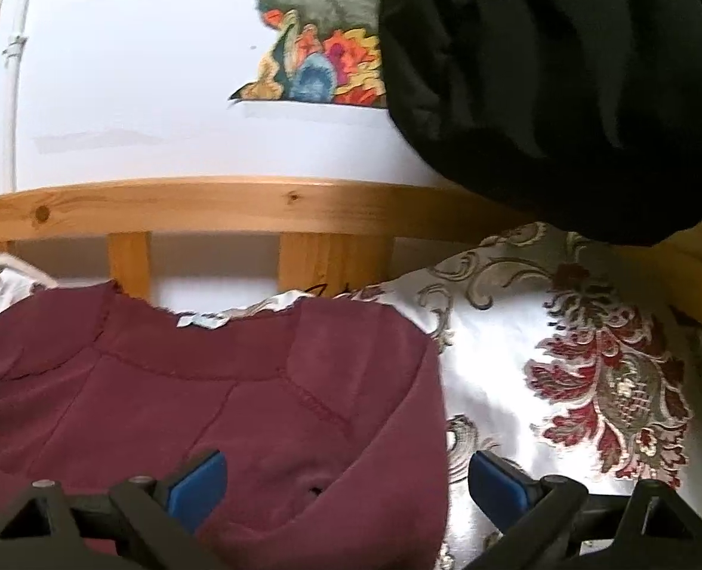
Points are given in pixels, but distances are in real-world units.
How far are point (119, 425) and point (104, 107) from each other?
0.381m

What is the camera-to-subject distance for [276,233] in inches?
18.17

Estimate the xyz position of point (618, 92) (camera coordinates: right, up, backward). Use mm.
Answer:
(130, 101, -177)

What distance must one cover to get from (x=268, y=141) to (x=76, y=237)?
0.803 feet

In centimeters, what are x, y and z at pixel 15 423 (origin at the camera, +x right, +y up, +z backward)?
(-27.0, -9.9, -26.7)

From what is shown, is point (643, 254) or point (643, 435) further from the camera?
point (643, 254)

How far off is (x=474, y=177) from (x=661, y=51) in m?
0.136

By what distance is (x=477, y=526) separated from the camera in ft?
0.695

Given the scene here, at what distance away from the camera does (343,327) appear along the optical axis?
362mm

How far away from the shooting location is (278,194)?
17.06 inches

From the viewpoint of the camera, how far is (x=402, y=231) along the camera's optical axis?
17.93 inches

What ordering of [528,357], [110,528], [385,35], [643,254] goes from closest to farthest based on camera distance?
[110,528] → [385,35] → [528,357] → [643,254]

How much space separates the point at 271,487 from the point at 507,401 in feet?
0.509

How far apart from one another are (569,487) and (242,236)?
0.427m

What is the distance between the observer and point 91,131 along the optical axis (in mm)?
448

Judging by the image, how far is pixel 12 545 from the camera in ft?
0.155

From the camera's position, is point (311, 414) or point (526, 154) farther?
point (311, 414)

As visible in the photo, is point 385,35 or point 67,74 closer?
point 385,35

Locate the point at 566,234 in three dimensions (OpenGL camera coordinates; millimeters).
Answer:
(185, 48, -351)

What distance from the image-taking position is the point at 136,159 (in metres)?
0.466

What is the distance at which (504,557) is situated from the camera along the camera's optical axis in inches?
2.27

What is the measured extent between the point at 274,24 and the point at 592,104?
1.264 feet

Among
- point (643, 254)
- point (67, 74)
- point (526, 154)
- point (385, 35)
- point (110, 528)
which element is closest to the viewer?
point (110, 528)
